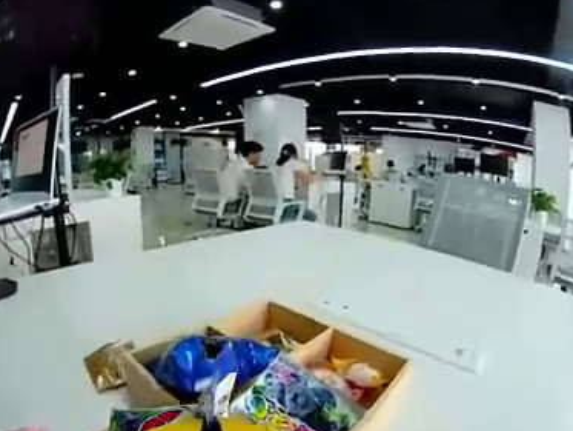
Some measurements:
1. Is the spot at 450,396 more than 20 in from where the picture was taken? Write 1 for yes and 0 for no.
0
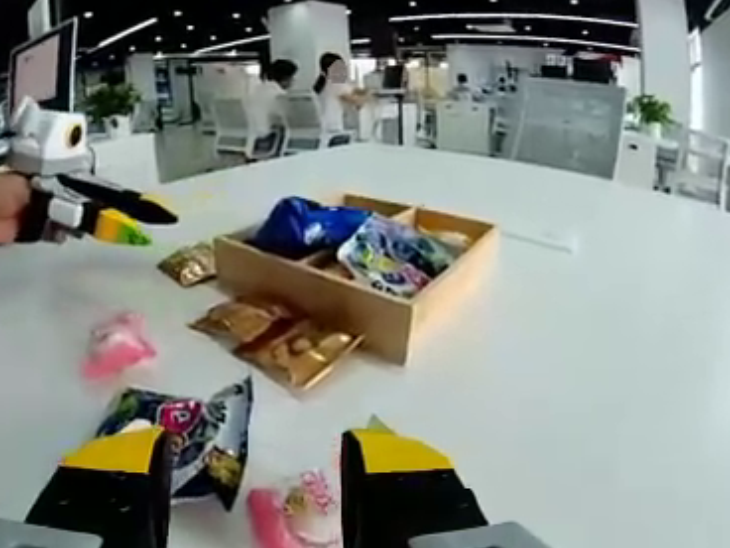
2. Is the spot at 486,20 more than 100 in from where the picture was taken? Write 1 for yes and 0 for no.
1
